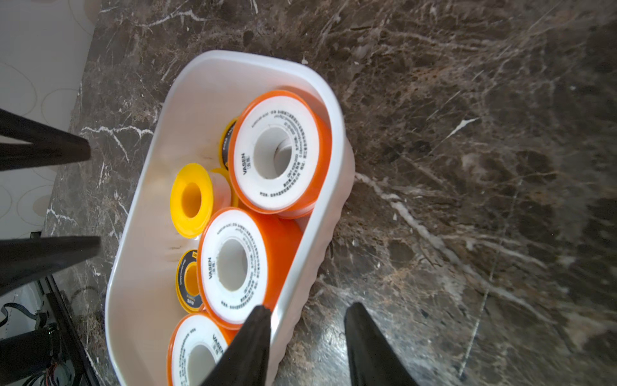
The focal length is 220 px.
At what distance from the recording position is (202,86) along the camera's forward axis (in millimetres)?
175

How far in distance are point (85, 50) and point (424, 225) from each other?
76.2 centimetres

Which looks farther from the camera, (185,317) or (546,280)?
(185,317)

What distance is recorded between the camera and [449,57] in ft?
0.466

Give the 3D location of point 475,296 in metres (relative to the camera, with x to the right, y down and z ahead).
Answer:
(0.097, 0.056, 0.124)

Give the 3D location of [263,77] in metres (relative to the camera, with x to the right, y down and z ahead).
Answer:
(-0.030, -0.071, 0.144)

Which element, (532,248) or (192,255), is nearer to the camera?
(532,248)

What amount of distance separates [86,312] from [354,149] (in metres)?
0.495

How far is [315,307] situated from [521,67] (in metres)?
0.197

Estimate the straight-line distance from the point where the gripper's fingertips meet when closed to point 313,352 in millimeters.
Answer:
96

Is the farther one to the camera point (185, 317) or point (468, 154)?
point (185, 317)

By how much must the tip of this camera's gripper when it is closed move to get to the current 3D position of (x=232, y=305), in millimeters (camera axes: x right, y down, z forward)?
(-50, 19, 46)

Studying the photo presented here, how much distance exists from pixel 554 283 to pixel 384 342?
0.109 m

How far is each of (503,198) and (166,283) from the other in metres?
0.290

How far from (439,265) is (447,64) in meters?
0.122

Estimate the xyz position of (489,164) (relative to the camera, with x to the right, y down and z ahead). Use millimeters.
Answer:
(107, -15, 127)

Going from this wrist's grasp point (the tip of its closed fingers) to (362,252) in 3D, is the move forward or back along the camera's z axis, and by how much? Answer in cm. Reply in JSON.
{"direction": "forward", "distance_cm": 6.1}

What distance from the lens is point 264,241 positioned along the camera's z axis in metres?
0.130

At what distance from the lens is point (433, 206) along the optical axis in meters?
0.139

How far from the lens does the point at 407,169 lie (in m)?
0.148

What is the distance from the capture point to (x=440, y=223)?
136 mm

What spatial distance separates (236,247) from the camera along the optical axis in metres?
0.151

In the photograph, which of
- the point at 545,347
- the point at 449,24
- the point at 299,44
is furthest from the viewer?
the point at 299,44

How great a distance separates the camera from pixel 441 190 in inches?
5.40

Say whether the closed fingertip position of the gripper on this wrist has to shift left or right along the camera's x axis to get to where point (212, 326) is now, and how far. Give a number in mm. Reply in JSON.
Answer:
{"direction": "left", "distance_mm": 65}

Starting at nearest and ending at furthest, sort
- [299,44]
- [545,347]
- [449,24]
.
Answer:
[545,347] < [449,24] < [299,44]

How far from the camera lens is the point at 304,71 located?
0.379 feet
